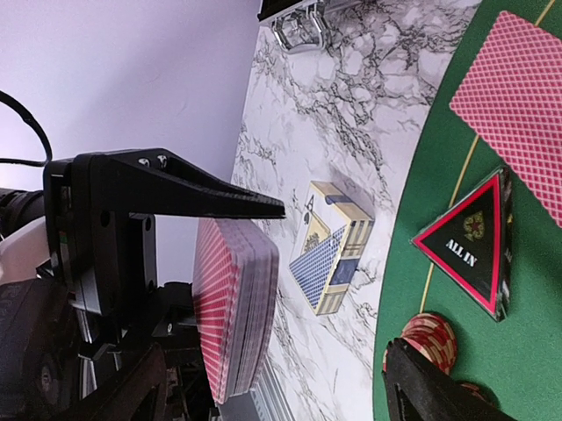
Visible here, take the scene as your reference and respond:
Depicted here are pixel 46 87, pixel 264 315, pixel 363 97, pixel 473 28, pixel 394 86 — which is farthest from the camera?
pixel 46 87

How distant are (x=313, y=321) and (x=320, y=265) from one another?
0.261 feet

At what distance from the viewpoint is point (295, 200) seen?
317 millimetres

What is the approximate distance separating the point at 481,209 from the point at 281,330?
0.282m

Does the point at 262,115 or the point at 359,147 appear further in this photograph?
the point at 262,115

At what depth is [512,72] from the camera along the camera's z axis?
100mm

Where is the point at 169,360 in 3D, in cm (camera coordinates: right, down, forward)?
(-5.0, 7.2, 12.5)

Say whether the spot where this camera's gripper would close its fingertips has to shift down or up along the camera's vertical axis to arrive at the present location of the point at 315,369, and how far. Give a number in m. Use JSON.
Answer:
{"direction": "down", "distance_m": 0.105}

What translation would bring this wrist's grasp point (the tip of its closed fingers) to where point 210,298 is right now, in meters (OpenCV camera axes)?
(-0.026, -0.017, 0.019)

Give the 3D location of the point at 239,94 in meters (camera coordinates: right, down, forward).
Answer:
(-0.063, -0.209, 0.526)

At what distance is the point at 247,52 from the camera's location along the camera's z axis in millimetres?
487

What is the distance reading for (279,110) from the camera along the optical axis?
359 millimetres

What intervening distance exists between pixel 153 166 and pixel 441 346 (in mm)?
166

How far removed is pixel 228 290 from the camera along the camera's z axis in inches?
3.40

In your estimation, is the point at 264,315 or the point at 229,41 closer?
the point at 264,315

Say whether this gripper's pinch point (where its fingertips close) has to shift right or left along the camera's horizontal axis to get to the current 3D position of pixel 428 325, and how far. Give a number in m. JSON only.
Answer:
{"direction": "right", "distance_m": 0.083}

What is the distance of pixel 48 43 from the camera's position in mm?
357

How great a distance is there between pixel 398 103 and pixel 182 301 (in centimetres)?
18.4

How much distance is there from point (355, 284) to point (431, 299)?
7.5 centimetres

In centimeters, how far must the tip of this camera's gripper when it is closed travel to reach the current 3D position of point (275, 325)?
28.1

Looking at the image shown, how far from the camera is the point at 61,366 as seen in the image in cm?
7.0

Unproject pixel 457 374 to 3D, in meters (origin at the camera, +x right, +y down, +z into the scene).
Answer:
(0.098, 0.088, 0.124)

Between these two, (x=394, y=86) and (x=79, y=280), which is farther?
(x=394, y=86)

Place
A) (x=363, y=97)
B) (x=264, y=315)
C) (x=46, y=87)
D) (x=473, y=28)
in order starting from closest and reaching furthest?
(x=264, y=315), (x=473, y=28), (x=363, y=97), (x=46, y=87)

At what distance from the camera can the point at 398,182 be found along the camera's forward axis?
0.593 feet

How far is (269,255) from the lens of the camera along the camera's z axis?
8.9 cm

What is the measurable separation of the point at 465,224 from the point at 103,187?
155mm
